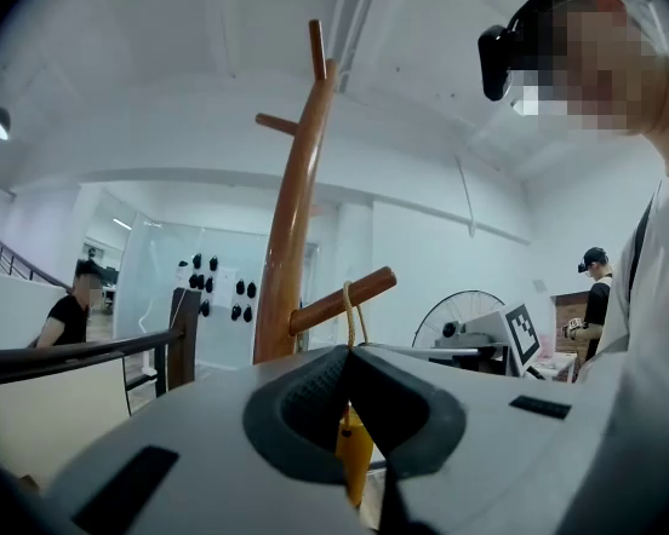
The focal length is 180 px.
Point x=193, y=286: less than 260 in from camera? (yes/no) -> yes
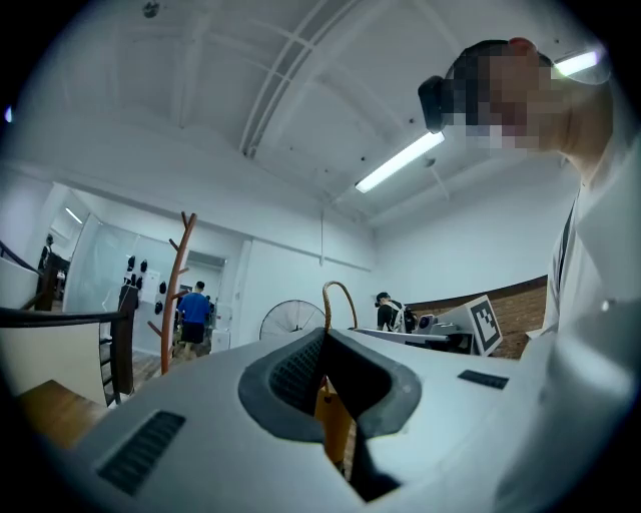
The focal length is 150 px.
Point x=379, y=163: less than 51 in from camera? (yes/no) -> no
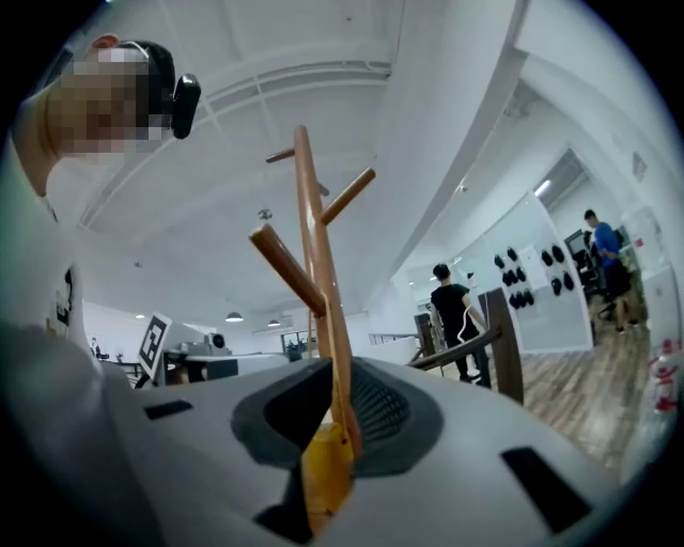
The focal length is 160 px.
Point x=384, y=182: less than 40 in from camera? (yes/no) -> no
